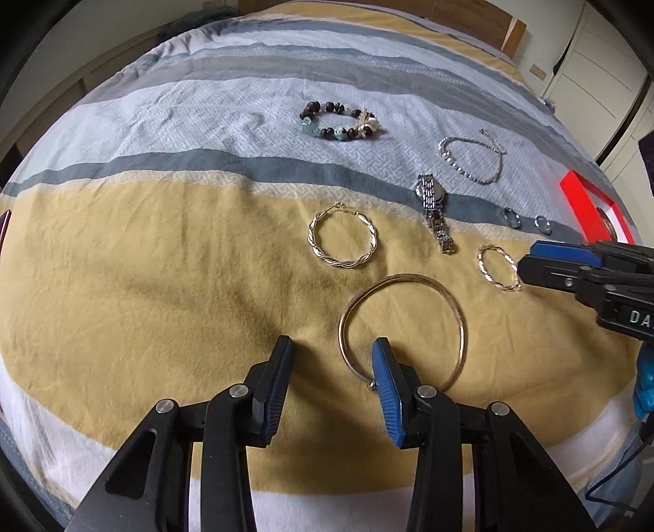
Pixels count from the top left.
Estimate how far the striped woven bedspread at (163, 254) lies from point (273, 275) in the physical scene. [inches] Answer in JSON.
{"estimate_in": 2.5}
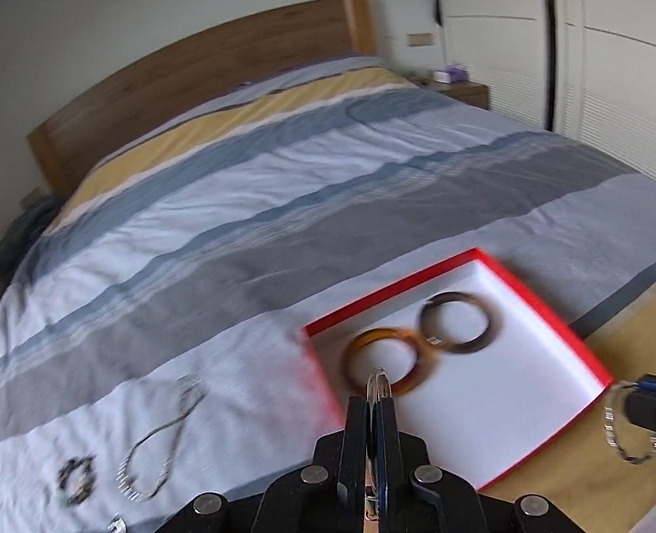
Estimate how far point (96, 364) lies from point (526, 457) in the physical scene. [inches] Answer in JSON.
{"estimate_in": 21.0}
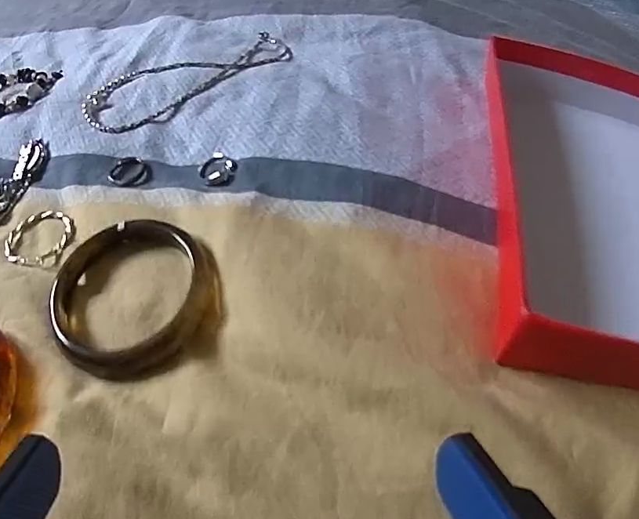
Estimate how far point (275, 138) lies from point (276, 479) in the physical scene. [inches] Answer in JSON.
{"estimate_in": 6.7}
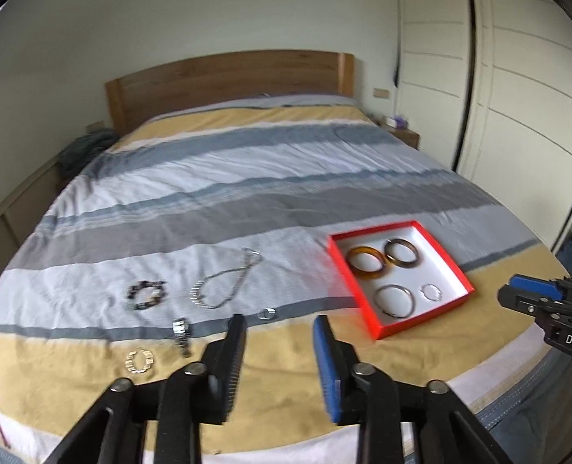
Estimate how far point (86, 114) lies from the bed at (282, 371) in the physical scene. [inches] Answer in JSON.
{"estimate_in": 84.5}
